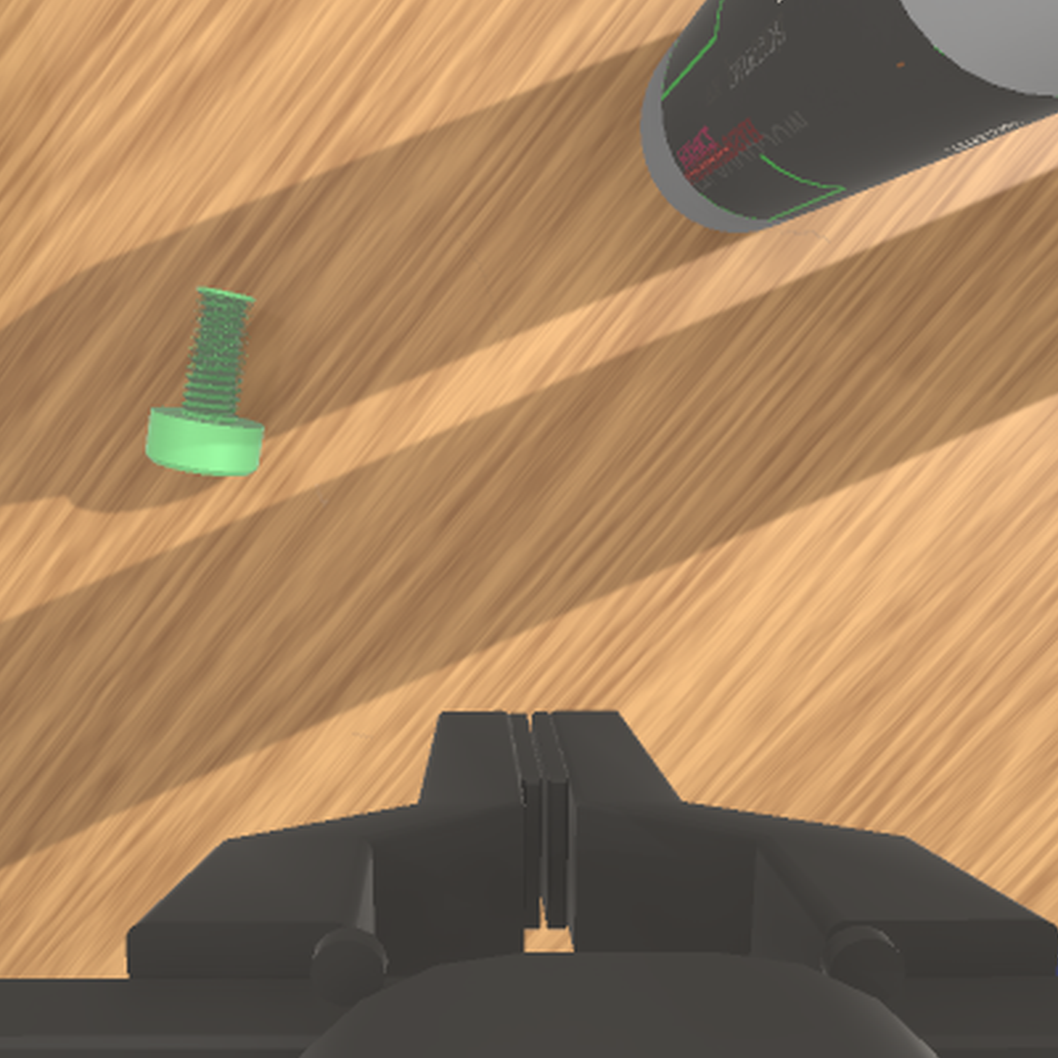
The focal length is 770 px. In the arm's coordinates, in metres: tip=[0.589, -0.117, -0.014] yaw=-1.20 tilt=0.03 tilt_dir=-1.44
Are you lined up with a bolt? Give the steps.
Bolt: pixel (210, 400)
Spot straight below the gripper: (482, 595)
Gap right in the picture ≈ -0.057 m
Gap up in the picture ≈ 0.048 m
Picture right, in the arm's axes = (cos(yaw), sin(yaw)) = (cos(-1.20), sin(-1.20)) = (0.362, -0.932)
Picture up, in the arm's axes = (-sin(yaw), cos(yaw)) = (0.932, 0.362)
Move = gap right * picture right + gap up * picture up = -0.057 * (0.362, -0.932) + 0.048 * (0.932, 0.362) = (0.024, 0.071) m
Goal = tip + move = (0.589, -0.117) + (0.024, 0.071) = (0.613, -0.046) m
Length of the move = sqrt(0.024^2 + 0.071^2) = 0.075 m
Lined up (within 0.02 m)? 0.075 >= 0.02, so no
